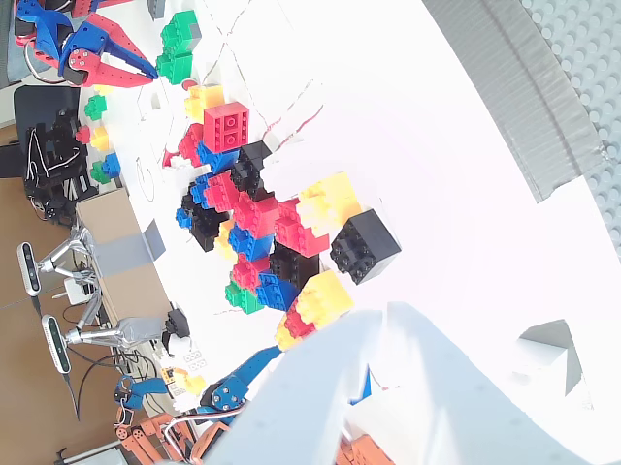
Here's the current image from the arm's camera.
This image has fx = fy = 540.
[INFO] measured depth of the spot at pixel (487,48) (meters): 0.23
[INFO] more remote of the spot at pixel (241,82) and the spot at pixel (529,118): spot at pixel (241,82)
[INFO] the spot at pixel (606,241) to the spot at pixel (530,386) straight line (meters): 0.10
